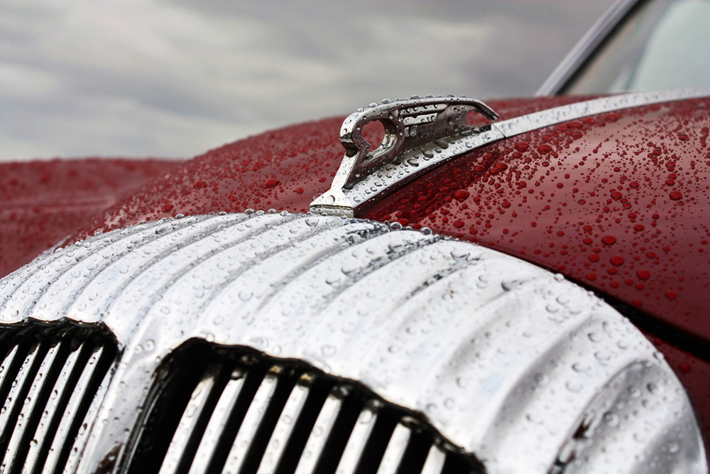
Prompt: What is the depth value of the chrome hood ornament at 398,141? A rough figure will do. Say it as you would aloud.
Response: Sixty-one centimetres.

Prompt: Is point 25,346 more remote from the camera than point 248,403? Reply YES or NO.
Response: YES.

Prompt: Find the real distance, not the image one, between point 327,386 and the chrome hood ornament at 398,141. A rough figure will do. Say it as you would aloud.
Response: Twenty-two centimetres.

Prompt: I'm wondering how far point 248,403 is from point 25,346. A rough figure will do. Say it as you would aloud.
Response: Seventeen centimetres.

